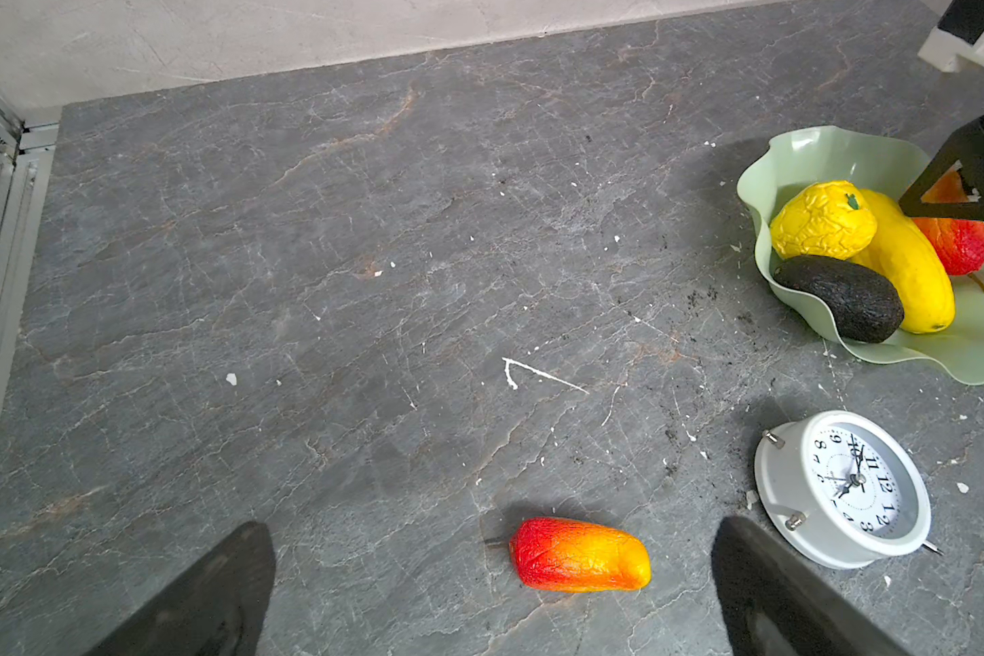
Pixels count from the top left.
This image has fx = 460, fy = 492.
Operator: I need to know whether the white alarm clock at pixel (846, 490) is less than 20 cm from the hand's fingertips. Return a boolean.
Robot: False
Operator: What's the sideways correction so the jaws line up with the dark avocado at pixel (846, 294)? A rough figure will do.
Robot: 28 cm right.
Operator: How far must I push the gripper forward so the fingertips line up with the dark avocado at pixel (846, 294)? A rough figure will do.
Robot: 25 cm.
